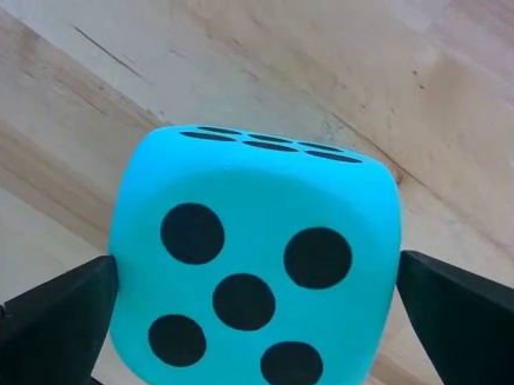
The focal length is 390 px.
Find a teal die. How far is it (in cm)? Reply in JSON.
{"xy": [256, 307], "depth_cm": 10.8}
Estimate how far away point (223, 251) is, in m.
0.105
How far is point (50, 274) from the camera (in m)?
0.203
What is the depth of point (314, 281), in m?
0.105
